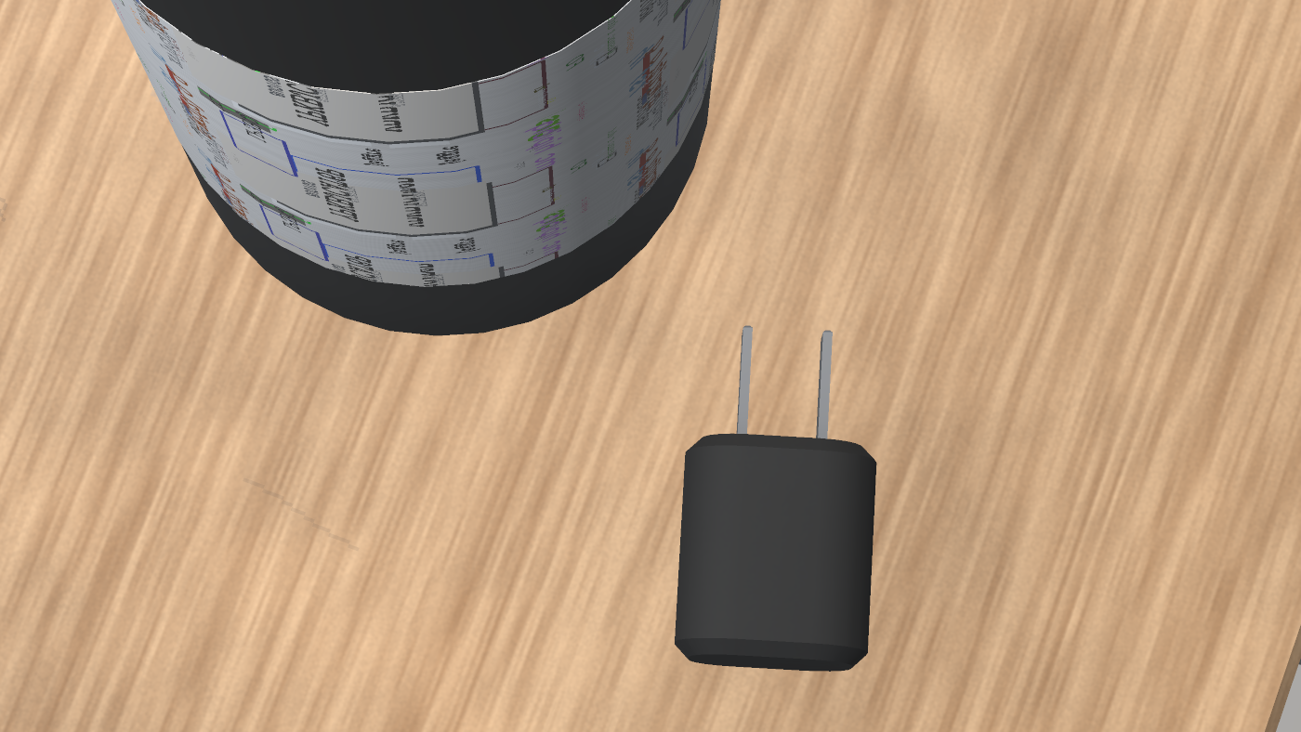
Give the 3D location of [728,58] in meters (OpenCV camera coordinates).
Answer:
(0.013, -0.051, 0.601)

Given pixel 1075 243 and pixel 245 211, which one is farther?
pixel 1075 243

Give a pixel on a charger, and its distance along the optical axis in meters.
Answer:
(776,543), 0.564 meters

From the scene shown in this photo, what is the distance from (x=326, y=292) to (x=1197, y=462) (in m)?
0.143

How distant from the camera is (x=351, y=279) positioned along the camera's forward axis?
0.556m

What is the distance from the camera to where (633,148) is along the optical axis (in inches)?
20.41

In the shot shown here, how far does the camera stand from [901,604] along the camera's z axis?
23.02 inches

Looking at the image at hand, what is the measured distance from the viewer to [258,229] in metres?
0.553

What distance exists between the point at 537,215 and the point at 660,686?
3.82 inches

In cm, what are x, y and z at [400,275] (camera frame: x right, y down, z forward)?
(-3.8, -1.4, 54.6)

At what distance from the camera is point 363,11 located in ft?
1.326

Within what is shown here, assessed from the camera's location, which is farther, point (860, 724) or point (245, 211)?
point (860, 724)

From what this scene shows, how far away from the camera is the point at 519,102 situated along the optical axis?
45.5 centimetres

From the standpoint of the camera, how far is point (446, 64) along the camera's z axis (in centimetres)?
42.9

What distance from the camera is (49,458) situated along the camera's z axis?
1.927ft

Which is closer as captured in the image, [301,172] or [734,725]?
[301,172]

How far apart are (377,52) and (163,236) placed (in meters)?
0.180

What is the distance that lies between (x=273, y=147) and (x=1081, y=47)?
17.3 cm
